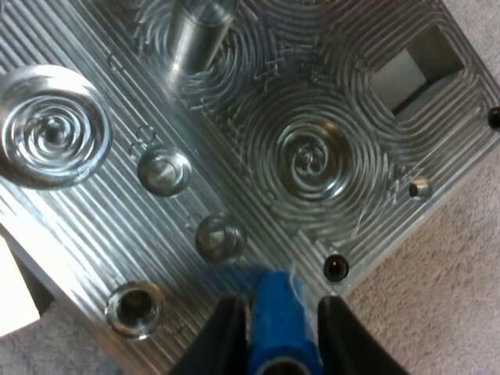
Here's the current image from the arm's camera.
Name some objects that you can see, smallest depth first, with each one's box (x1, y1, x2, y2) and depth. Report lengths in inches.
- metal cylinder: [167, 0, 237, 73], 5.2 in
- white paper: [0, 238, 40, 337], 6.9 in
- machined metal plate: [0, 0, 500, 372], 7.0 in

